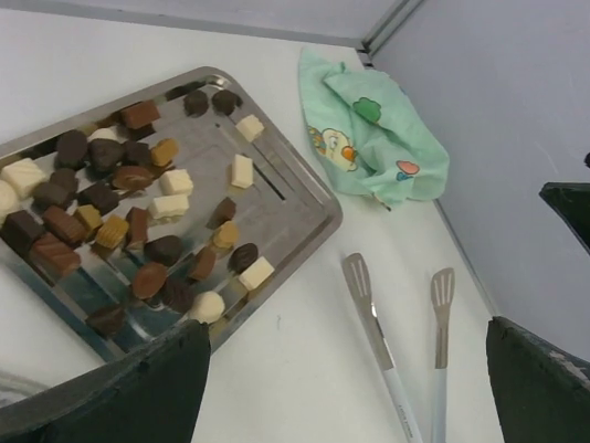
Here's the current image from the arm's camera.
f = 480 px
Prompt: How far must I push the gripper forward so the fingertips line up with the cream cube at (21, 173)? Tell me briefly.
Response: About 0.240 m, forward only.

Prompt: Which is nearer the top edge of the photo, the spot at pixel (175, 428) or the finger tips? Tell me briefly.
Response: The finger tips are nearer the top of the photo than the spot at pixel (175, 428).

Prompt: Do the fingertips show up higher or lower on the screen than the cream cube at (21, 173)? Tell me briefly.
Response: The fingertips are lower in the photo.

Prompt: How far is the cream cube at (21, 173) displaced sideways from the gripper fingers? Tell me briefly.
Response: Close to 0.279 m to the left.

